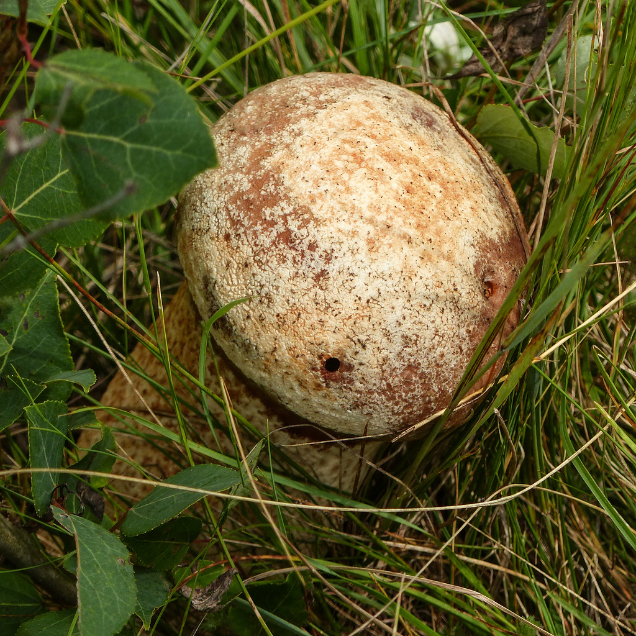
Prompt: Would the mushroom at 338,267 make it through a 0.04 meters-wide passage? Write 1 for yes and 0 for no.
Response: 0

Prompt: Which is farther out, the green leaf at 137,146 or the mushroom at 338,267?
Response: mushroom

